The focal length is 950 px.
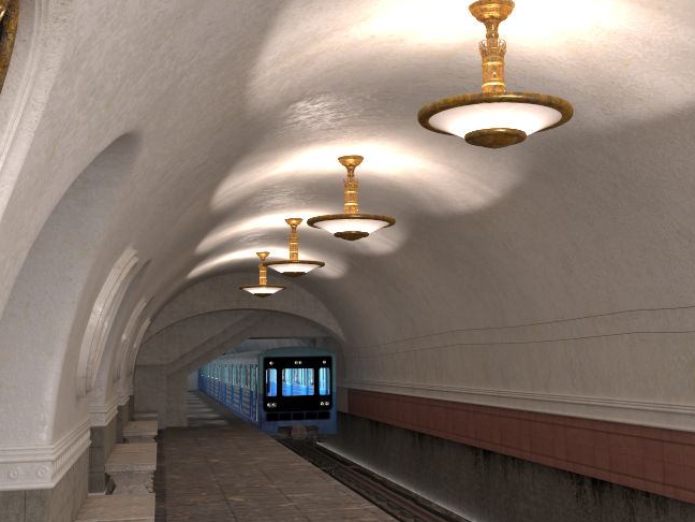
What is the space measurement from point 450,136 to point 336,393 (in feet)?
58.7

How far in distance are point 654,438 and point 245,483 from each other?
6296mm

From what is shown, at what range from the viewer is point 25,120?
236 cm

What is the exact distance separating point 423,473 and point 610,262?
1004 cm

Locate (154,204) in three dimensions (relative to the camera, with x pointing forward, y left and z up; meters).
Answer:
(7.41, 1.47, 0.43)

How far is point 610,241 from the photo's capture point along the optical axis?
31.1ft

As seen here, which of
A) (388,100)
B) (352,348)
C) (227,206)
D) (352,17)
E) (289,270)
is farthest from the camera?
(352,348)

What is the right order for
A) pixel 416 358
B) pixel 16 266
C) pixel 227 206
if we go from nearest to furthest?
pixel 16 266 < pixel 227 206 < pixel 416 358

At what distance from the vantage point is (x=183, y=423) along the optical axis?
26.7 metres

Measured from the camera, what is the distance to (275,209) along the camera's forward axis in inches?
565

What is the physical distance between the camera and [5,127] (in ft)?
7.59

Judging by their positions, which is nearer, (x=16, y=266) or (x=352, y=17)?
(x=16, y=266)

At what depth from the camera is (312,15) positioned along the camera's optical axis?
5.43 meters

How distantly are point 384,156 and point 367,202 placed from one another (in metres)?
2.79

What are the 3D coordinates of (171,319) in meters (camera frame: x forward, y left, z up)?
(24.48, 4.44, -1.47)

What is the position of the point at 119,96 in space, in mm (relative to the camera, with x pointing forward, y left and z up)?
(3809, 897, 651)

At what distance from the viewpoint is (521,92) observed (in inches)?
221

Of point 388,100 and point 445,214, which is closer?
point 388,100

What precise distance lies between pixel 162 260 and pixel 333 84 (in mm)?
5423

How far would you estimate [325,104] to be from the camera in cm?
817

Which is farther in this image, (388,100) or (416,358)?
(416,358)

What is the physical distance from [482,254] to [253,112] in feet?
20.4

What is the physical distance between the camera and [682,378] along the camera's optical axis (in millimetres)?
9093
